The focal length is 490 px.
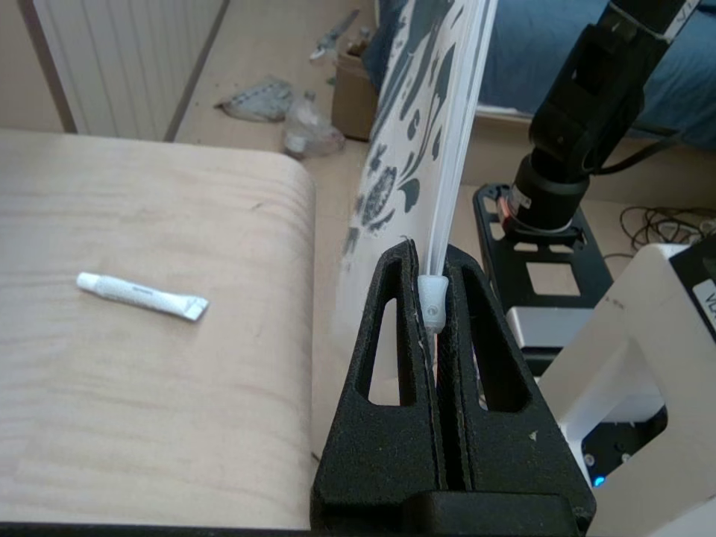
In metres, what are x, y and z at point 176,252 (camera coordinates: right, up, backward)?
(-0.118, 0.010, -0.323)

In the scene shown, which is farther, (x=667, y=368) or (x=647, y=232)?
(x=647, y=232)

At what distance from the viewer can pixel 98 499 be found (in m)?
0.220

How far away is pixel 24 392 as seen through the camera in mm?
249

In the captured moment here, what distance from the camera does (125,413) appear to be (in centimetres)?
24.8

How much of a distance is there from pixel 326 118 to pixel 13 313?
56.35 inches

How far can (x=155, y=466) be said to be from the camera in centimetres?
23.3

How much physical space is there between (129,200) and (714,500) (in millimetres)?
394

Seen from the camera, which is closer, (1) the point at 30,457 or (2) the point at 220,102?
(1) the point at 30,457

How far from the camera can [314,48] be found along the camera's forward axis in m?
2.114

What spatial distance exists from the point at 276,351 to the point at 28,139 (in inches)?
10.39

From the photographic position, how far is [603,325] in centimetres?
33.3

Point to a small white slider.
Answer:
[431, 302]

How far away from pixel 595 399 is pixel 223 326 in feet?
0.914

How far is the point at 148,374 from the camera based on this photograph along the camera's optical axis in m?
0.263

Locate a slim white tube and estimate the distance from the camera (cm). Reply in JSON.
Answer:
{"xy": [142, 296], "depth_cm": 28.5}

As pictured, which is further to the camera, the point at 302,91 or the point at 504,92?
the point at 302,91

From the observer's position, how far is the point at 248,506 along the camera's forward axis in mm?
227

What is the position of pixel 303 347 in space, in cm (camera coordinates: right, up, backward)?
(-3.4, -4.9, -30.4)
